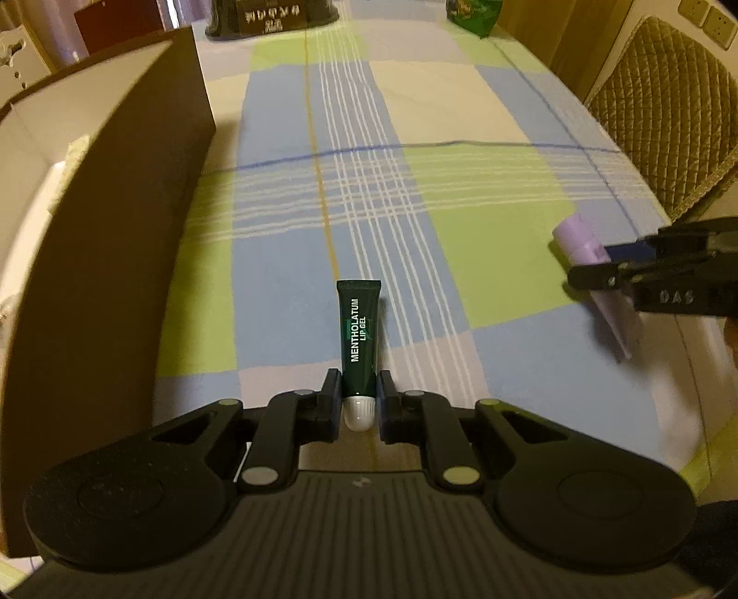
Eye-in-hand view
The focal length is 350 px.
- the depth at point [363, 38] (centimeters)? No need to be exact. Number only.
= 39
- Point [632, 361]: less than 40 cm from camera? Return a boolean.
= True
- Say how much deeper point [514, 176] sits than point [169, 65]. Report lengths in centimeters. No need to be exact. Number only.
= 11
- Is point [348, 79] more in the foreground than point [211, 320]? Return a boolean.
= False
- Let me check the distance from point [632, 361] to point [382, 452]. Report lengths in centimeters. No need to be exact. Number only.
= 20
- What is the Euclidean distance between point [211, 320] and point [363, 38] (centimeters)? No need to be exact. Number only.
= 43
